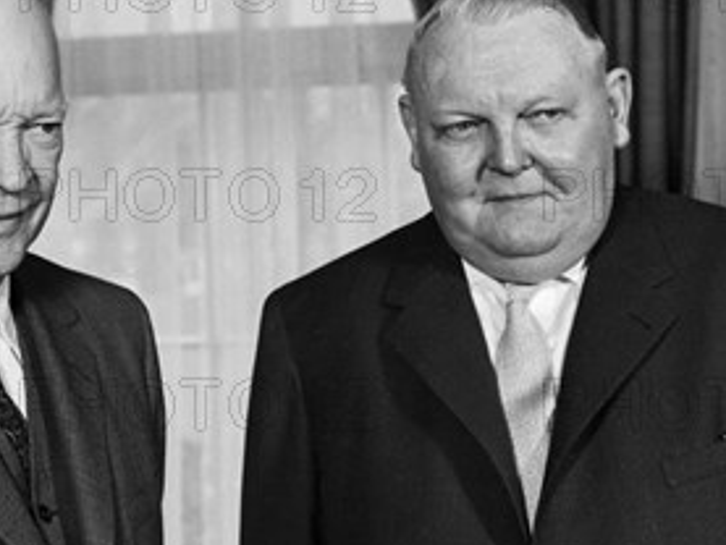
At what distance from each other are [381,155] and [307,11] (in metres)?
0.31

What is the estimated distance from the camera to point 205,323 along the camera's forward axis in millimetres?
4281

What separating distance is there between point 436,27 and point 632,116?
4.26 feet

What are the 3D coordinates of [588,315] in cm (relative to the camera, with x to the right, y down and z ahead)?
(27, 5, 273)

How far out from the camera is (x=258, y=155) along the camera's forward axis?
4.23 metres

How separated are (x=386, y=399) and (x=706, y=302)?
0.41 metres

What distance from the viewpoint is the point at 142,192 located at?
429 cm

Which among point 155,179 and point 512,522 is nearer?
point 512,522

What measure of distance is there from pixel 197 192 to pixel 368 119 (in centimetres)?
36

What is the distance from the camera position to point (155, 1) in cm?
427

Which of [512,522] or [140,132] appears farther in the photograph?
[140,132]

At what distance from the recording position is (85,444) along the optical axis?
2.58 meters

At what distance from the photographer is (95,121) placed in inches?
170

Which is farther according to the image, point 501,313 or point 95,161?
point 95,161

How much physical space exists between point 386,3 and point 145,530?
177 centimetres

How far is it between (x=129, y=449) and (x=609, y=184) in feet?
2.19

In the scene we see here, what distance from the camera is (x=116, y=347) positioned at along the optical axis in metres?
2.74

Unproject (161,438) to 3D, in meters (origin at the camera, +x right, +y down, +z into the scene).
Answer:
(-0.25, 0.21, 2.80)

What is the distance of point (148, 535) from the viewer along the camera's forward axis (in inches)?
105

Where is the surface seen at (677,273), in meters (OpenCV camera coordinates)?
(0.39, 0.00, 2.77)

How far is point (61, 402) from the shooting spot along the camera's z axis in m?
2.58
